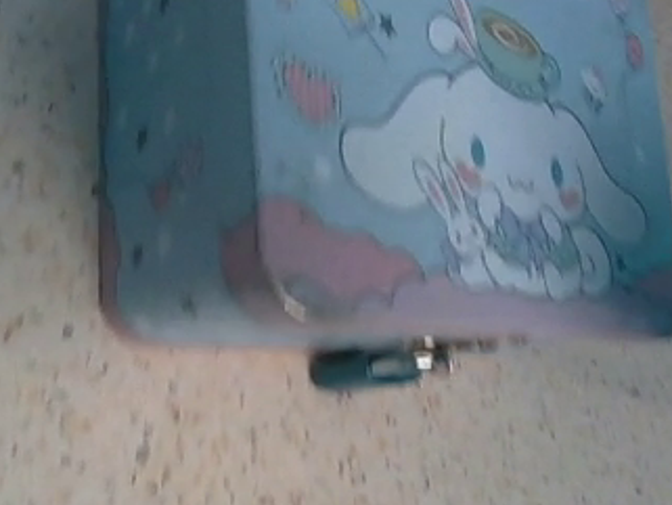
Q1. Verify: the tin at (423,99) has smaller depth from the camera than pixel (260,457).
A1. Yes.

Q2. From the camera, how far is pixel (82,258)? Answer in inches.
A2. Its depth is about 8.5 inches.

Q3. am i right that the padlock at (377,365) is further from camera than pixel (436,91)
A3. Yes.

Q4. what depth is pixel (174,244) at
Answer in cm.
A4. It's roughly 18.8 centimetres from the lens.

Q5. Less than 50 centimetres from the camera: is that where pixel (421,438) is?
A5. Yes.

